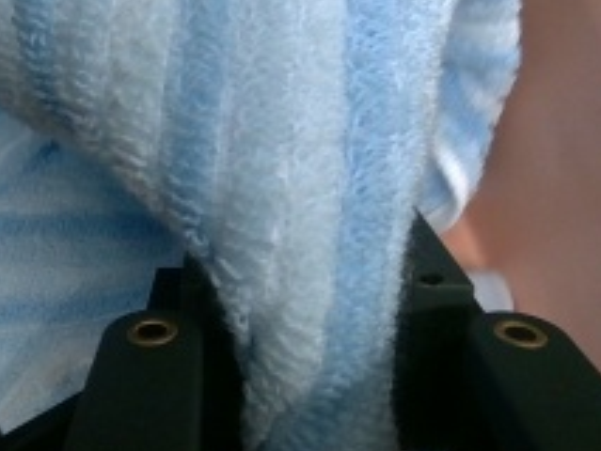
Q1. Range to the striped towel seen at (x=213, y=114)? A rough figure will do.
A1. 7 centimeters, roughly.

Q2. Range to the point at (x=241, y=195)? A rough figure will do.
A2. 8 centimeters, roughly.

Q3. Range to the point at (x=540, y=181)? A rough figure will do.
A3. 17 centimeters, roughly.

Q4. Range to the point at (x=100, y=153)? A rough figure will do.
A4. 8 centimeters, roughly.

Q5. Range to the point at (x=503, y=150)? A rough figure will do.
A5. 18 centimeters, roughly.

